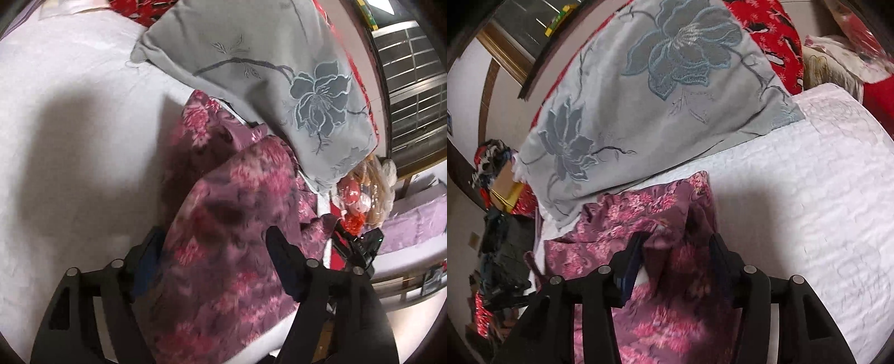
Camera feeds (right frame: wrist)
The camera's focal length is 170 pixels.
> Am I right that the spot at (537, 260) is closer to the camera than the spot at (677, 295), or not?
No.
> Please tell me the depth of the spot at (700, 75) as seen from the camera. (Unit: centimetres) Just the number.
16.2
> Please report the distance between the lens and the spot at (630, 188). (Unit: centimetres) Just the number.
27.7
> distance from camera to the spot at (570, 253)? (Unit: centimetres) Just the number.
25.1
> Now find how far the spot at (739, 242) is from the spot at (537, 260). (Unit: centimetres) Just the number.
68.9
> i need the depth for the spot at (739, 242)
(Unit: centimetres) Just the number.
14.4
> Say the depth of the spot at (806, 194). (Unit: centimetres) Just the number.
12.4
> How much distance lies between the spot at (806, 194) and the spot at (630, 188), point to point? (Unit: centimetres) Just the number.
24.7
